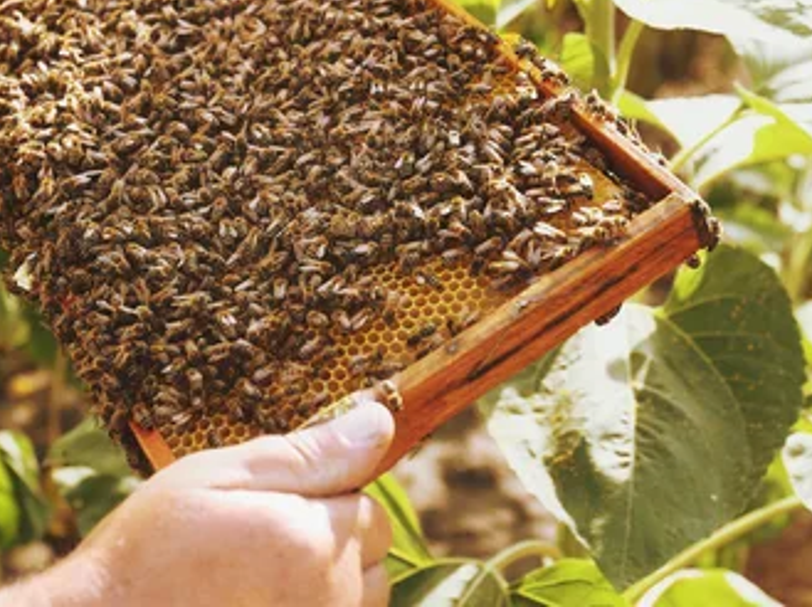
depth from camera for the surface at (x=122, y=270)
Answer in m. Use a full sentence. The depth of the surface at (x=122, y=270) is 1.144 meters.
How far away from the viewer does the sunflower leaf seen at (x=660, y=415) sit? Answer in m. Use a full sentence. From where the picture was taken, the sunflower leaf seen at (x=660, y=415) is about 1.304 meters away.
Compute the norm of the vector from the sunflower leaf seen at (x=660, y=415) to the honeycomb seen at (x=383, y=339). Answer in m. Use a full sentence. The estimated distance from the honeycomb seen at (x=383, y=339) to the sunflower leaf seen at (x=660, y=415) is 0.265 meters.
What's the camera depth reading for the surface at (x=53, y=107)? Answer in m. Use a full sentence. The z-distance from the camera to the surface at (x=53, y=107) is 1.215 meters.
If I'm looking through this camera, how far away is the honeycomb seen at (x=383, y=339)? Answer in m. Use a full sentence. Along the camera's viewing axis, the honeycomb seen at (x=383, y=339) is 1.111 meters out.
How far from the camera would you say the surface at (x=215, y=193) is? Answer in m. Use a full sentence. The surface at (x=215, y=193) lies at roughly 1.171 meters from the camera.
